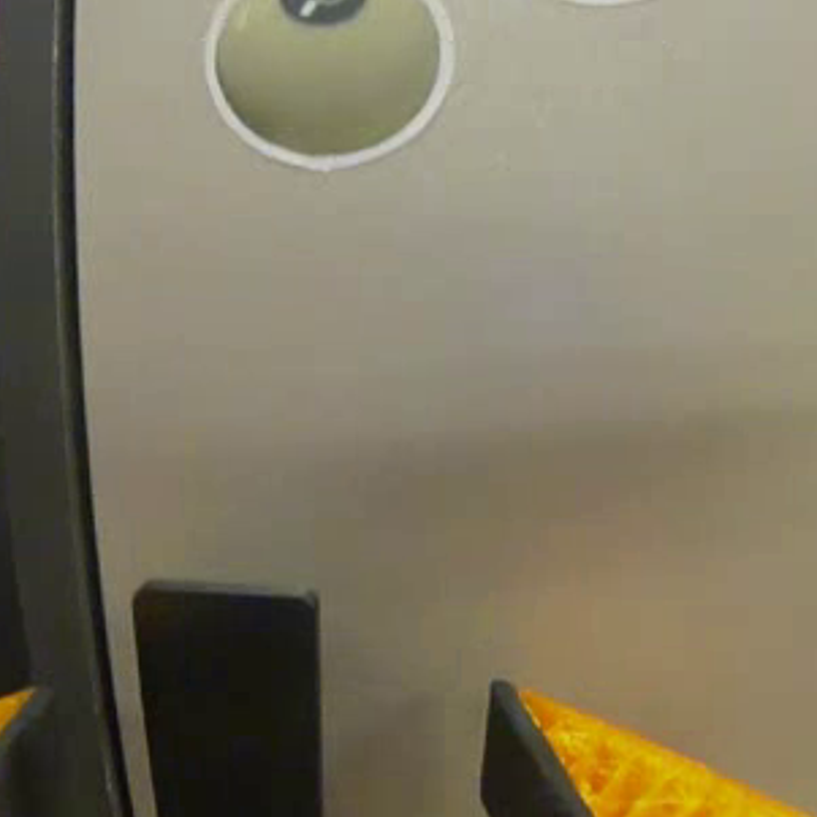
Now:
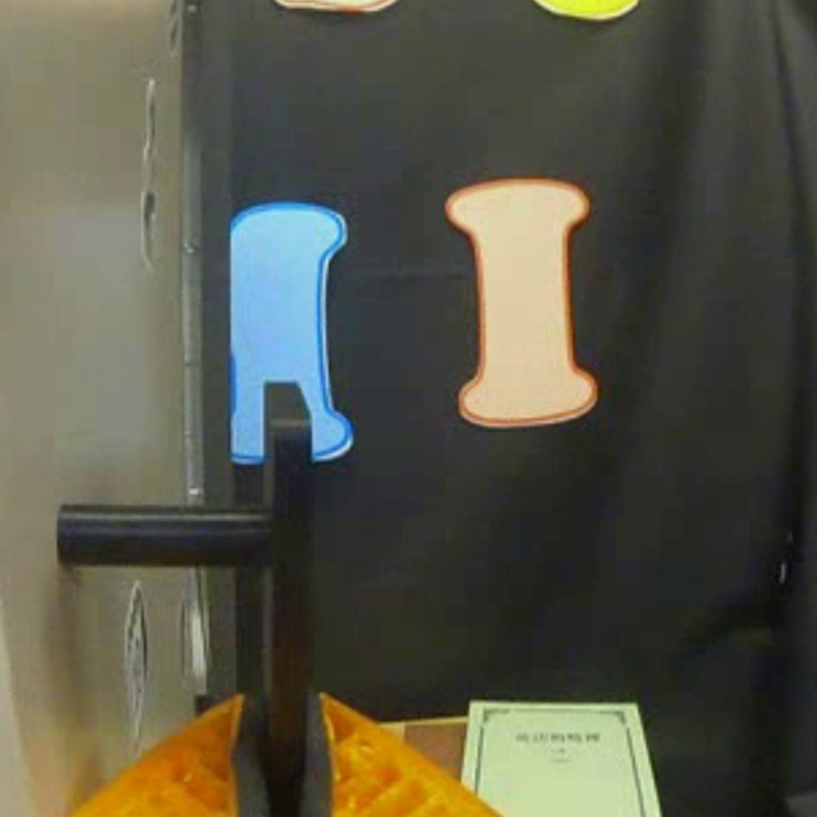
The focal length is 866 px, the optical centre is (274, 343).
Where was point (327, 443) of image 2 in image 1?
out of view
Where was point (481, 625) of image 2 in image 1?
out of view
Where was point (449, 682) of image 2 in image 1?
out of view
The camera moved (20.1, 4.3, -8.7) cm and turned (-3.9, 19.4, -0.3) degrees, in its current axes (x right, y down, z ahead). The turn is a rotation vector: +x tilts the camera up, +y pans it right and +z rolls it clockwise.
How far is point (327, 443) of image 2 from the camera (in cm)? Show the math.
In image 1: out of view, so can't triangulate
Depth ~ 93.6 cm
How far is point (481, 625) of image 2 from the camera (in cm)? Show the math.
In image 1: out of view, so can't triangulate
Depth ~ 96.5 cm
